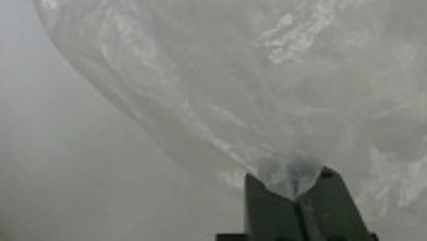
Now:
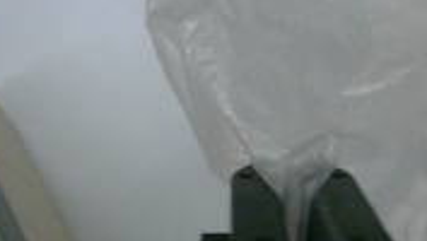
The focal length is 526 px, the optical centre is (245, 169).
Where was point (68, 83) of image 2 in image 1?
out of view
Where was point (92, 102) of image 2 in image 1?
out of view
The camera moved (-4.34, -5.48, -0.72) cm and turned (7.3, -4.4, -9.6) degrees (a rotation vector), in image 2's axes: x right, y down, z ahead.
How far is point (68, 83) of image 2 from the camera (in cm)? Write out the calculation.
Same point in image 1: out of view, so can't triangulate
Depth ≈ 25.3 cm
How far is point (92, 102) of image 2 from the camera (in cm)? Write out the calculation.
Same point in image 1: out of view, so can't triangulate
Depth ≈ 24.5 cm
